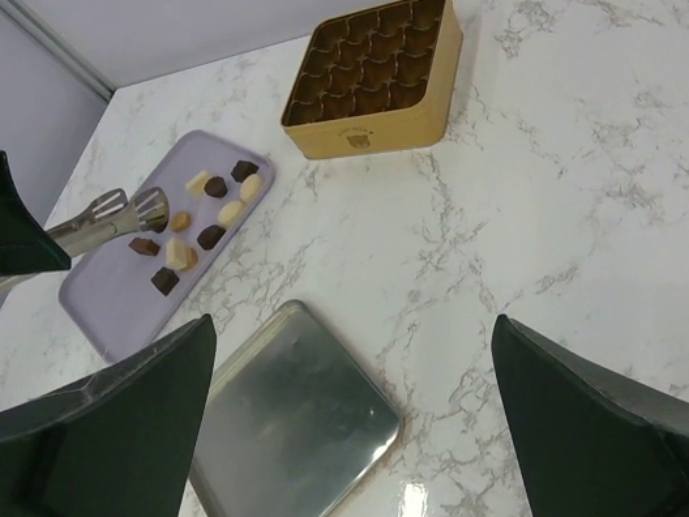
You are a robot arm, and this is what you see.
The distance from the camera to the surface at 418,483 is 385 millimeters.
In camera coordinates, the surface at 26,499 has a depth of 66 millimeters.
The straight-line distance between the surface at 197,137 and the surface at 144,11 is 245 millimeters.
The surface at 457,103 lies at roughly 555 millimeters from the camera.
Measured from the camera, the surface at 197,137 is 751 millimeters away.
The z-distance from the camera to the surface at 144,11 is 810 millimeters.
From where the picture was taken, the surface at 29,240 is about 436 millimeters away.
